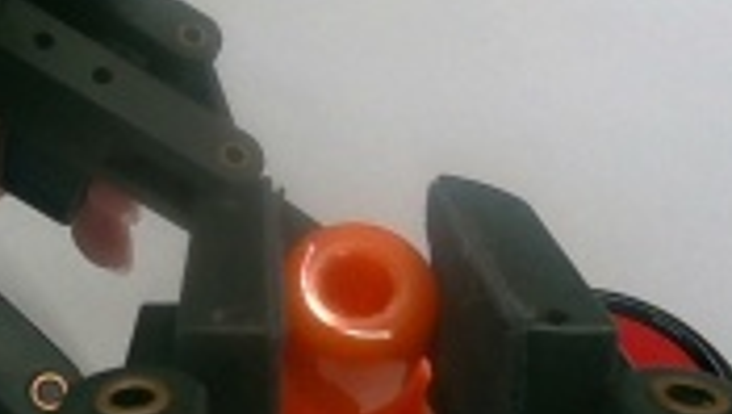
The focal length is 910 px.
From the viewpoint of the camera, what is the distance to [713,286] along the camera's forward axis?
0.247m

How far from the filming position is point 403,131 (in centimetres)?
30.7

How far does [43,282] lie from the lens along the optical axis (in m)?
0.264

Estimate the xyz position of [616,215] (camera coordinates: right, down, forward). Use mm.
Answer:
(71, 2, 271)

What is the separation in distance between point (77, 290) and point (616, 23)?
0.716 ft

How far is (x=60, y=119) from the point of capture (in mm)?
136

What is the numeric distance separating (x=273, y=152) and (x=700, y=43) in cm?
15.7

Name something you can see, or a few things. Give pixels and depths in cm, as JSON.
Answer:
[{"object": "knob handle", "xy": [357, 303], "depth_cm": 9.5}]

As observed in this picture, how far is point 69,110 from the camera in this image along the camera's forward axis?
13.4 centimetres

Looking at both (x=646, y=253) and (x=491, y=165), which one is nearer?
(x=646, y=253)

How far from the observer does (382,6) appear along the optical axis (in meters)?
0.372

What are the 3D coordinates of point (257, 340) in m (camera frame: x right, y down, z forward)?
(-0.009, 0.011, 0.072)

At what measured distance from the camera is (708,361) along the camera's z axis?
211 millimetres

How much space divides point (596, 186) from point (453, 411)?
201 mm

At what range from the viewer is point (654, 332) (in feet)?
0.723

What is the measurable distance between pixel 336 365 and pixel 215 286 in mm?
19

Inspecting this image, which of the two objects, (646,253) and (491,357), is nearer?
(491,357)

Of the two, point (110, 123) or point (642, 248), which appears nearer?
point (110, 123)
